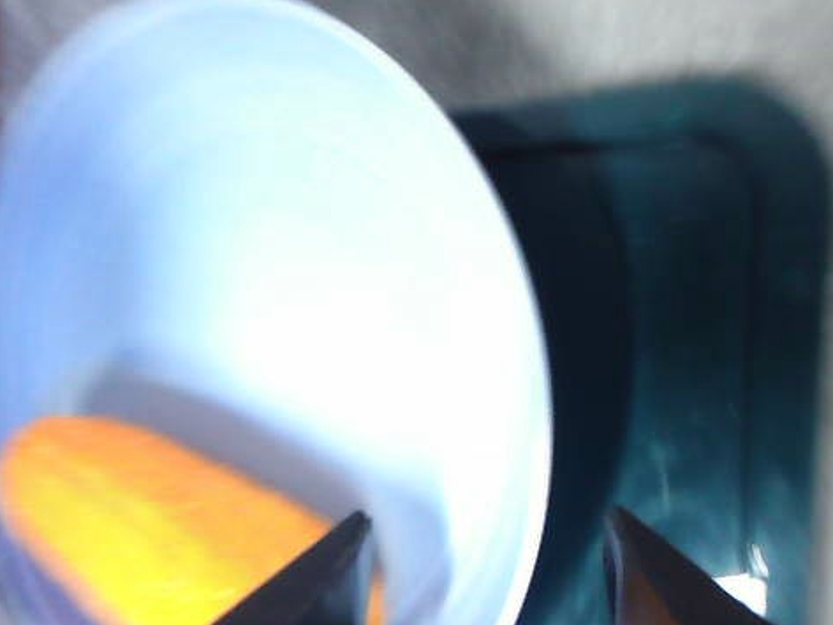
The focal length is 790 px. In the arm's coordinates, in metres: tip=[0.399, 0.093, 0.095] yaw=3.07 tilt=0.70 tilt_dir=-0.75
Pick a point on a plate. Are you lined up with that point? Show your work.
Plate: at (263, 242)
Where the gripper would land if it went straight down: (641, 491)
Error right in the image ≈ -0.106 m
Error up in the image ≈ 0.062 m
Image right, in the arm's axes = (cos(yaw), sin(yaw)) = (cos(3.07), sin(3.07)) = (-0.997, 0.072)
Image up, in the arm's axes = (-sin(yaw), cos(yaw)) = (-0.072, -0.997)
Move = error right * image right + error up * image up = -0.106 * (-0.997, 0.072) + 0.062 * (-0.072, -0.997) = (0.101, -0.069) m
Target = tip + move = (0.399, 0.093) + (0.101, -0.069) = (0.500, 0.024) m
Length of the move = sqrt(0.101^2 + (-0.069)^2) = 0.122 m
Lined up (within 0.02 m)? 0.122 >= 0.02, so no
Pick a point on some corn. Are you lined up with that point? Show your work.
Corn: at (140, 541)
Where the gripper would land if it went straight down: (641, 491)
Error right in the image ≈ -0.107 m
Error up in the image ≈ -0.016 m
Image right, in the arm's axes = (cos(yaw), sin(yaw)) = (cos(3.07), sin(3.07)) = (-0.997, 0.072)
Image up, in the arm's axes = (-sin(yaw), cos(yaw)) = (-0.072, -0.997)
Move = error right * image right + error up * image up = -0.107 * (-0.997, 0.072) + (-0.016) * (-0.072, -0.997) = (0.108, 0.008) m
Target = tip + move = (0.399, 0.093) + (0.108, 0.008) = (0.507, 0.101) m
Length of the move = sqrt(0.108^2 + 0.008^2) = 0.108 m
Lined up (within 0.02 m)? 0.108 >= 0.02, so no
